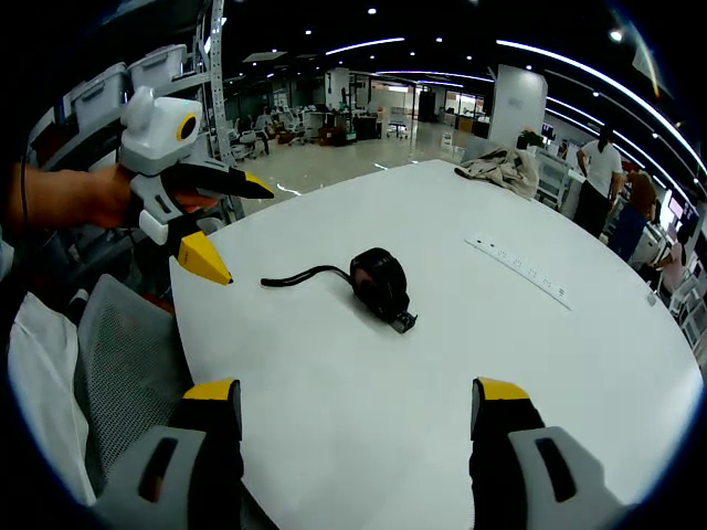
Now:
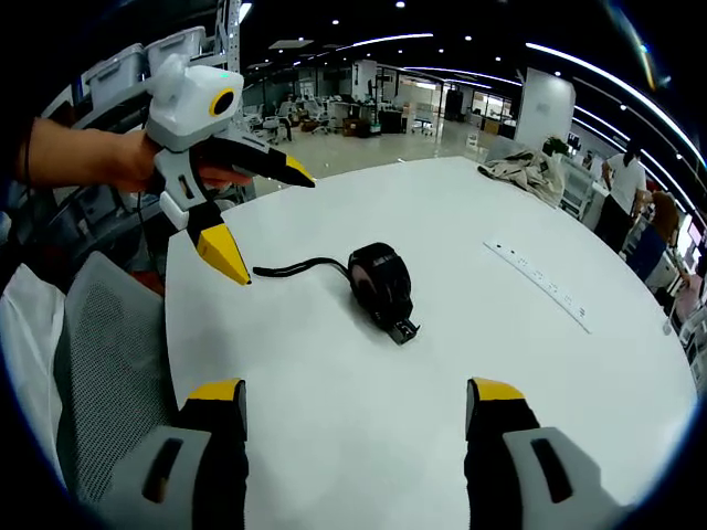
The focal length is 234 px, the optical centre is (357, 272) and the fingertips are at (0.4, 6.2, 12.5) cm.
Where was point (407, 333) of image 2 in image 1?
[408, 323]
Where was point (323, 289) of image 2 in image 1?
[327, 293]
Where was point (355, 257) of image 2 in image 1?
[356, 262]
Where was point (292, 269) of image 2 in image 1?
[297, 278]
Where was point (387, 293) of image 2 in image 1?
[387, 287]
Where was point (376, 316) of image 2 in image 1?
[378, 310]
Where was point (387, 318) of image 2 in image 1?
[388, 311]
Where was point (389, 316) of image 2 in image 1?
[390, 309]
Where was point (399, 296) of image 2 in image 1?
[397, 292]
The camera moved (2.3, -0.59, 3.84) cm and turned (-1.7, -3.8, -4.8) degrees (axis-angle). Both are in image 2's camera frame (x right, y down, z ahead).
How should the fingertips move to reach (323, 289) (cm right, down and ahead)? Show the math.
Match in image 1: (327, 293)
Lens distortion: small
Corrected for the turn = (327, 293) rotated by (1.7, 3.8, 4.8) degrees = (341, 284)
Disparity in x = 341 - 323 = 18 px
Pixels from centre = 341 - 357 = -16 px
Depth = (focal length · move right - pixels from centre · move ahead) / disparity = (234 · 2.3 - (-16) · 3.84) / 18 = (538.2 - (-61.44)) / 18 = 599.64 / 18 = 33.3 cm
Right of the camera ≈ -5.0 cm
Down from the camera ≈ 2.5 cm
From the fingertips = (right, down, depth) - fingertips = (-5.0, 2.5, 33.3) - (0.4, 6.2, 12.5) = (-5.4, -3.7, 20.8) cm
If I closed now, would that point be between the fingertips? no
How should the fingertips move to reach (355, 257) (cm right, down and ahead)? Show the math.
Match in image 1: (356, 262)
Lens distortion: small
Corrected for the turn = (356, 262) rotated by (1.7, 3.8, 4.8) degrees = (373, 256)
Disparity in x = 373 - 355 = 18 px
Pixels from centre = 373 - 357 = 16 px
Depth = (focal length · move right - pixels from centre · move ahead) / disparity = (234 · 2.3 - 16 · 3.84) / 18 = (538.2 - 61.44) / 18 = 476.76 / 18 = 26.5 cm
Right of the camera = (x - centre x) · depth / focal length = (355 - 357) · 26.5 / 234 = -0.2 cm
Down from the camera = (y - centre y) · depth / focal length = (257 - 272) · 26.5 / 234 = -1.7 cm
From the fingertips = (right, down, depth) - fingertips = (-0.2, -1.7, 26.5) - (0.4, 6.2, 12.5) = (-0.6, -7.9, 14.0) cm
If I closed now, would that point be between the fingertips? no
